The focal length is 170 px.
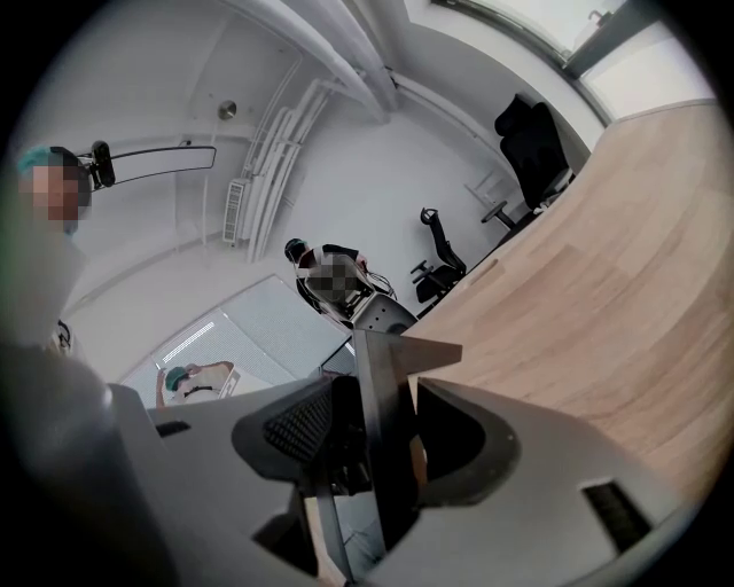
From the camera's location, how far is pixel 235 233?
220.1 centimetres

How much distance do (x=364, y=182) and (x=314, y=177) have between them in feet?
2.703

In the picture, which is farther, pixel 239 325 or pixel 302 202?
pixel 302 202

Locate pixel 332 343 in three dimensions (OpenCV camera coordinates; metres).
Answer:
(-0.619, 0.844, 2.846)

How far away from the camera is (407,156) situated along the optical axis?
1.798m

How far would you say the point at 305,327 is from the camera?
2.765m

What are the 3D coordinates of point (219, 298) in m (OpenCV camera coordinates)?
(-2.268, 0.077, 2.174)

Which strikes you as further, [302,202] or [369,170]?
[302,202]

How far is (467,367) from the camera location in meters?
0.296

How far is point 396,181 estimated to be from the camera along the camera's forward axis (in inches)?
77.99

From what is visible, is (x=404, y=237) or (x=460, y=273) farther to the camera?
(x=404, y=237)

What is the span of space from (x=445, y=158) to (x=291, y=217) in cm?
248.1

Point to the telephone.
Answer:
(384, 401)

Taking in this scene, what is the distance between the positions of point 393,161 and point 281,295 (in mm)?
2701

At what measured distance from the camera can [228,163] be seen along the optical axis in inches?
69.62

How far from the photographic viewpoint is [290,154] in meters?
1.875

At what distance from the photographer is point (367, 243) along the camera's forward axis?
8.064 ft

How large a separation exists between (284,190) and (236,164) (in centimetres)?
89.4
